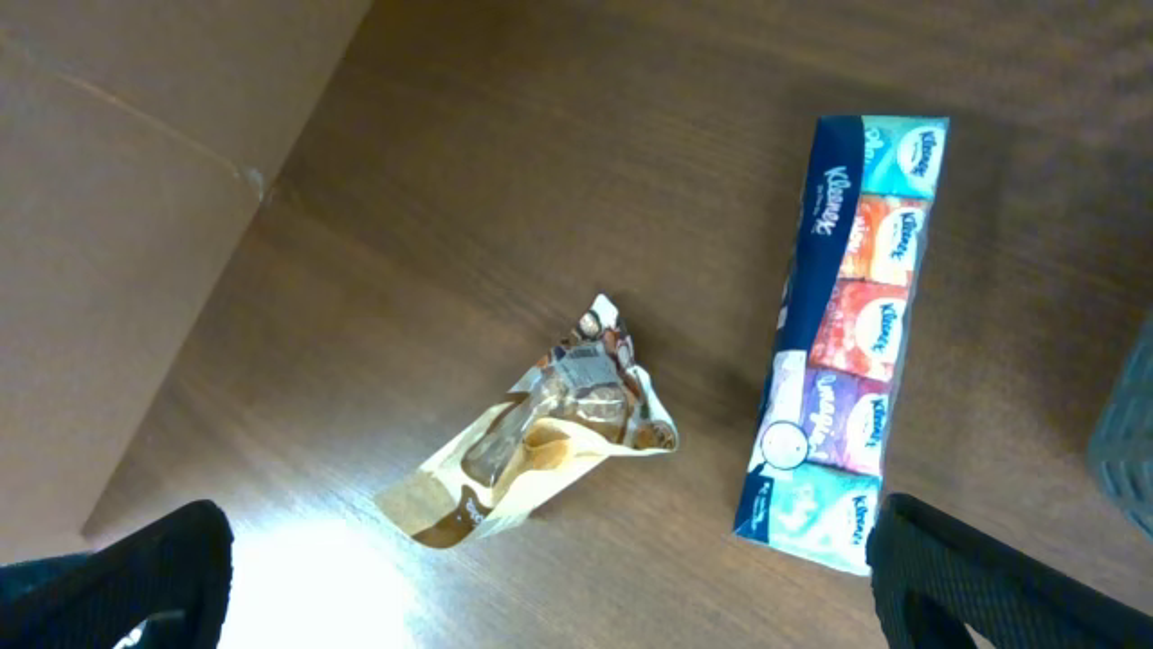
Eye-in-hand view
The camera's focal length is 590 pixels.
If the image were rotated 90 degrees clockwise, would the long tissue pack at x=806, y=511 be above or below the gold snack wrapper?
Below
Suppose the long tissue pack stays put and the gold snack wrapper is blown toward it. Would the gold snack wrapper drift to the right in the photo?
Yes
